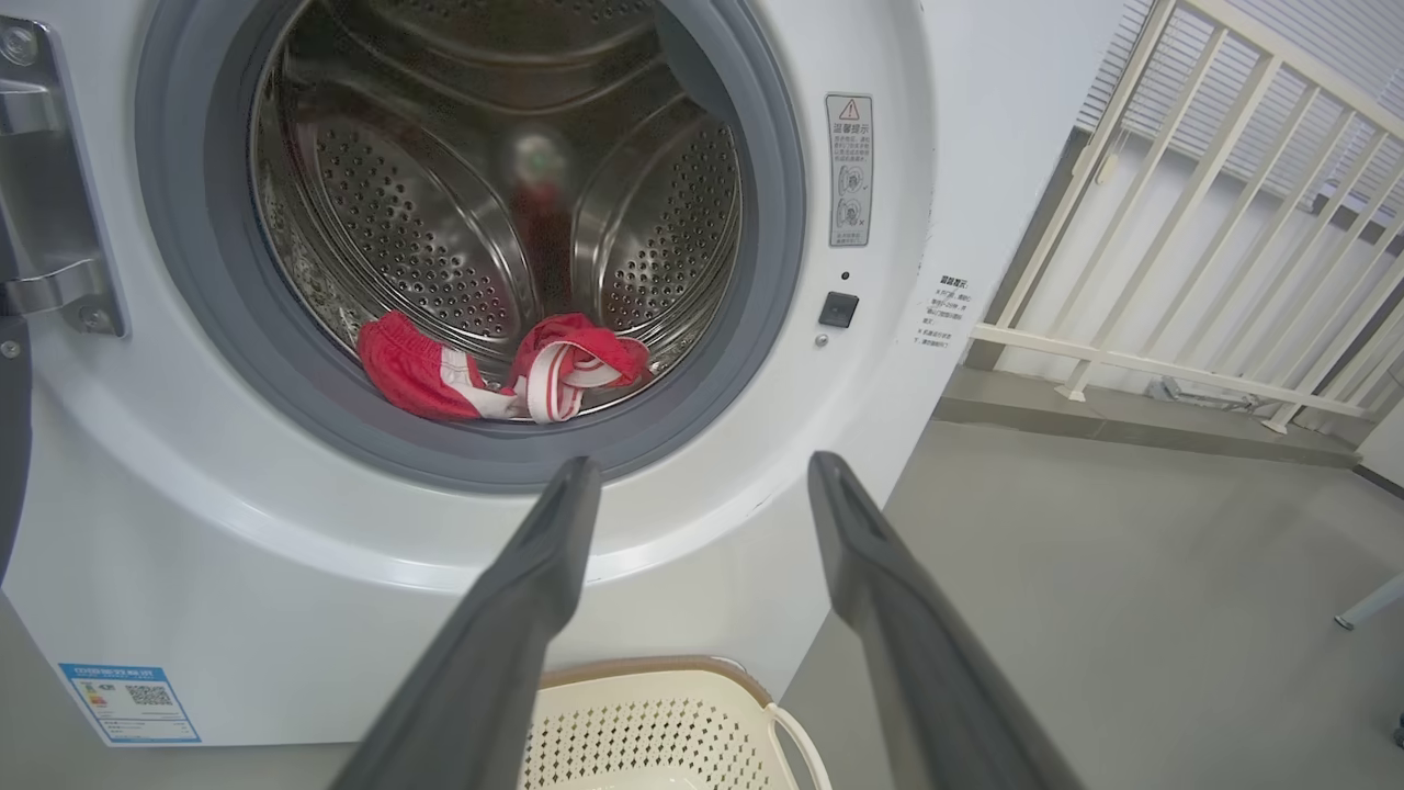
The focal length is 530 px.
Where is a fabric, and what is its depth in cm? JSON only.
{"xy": [577, 358], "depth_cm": 40.9}
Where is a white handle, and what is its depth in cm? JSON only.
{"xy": [777, 711], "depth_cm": 43.2}
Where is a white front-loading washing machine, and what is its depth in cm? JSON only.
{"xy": [509, 206], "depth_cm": 54.0}
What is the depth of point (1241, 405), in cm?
147.3
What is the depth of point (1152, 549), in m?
1.002
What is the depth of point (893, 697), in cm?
6.3
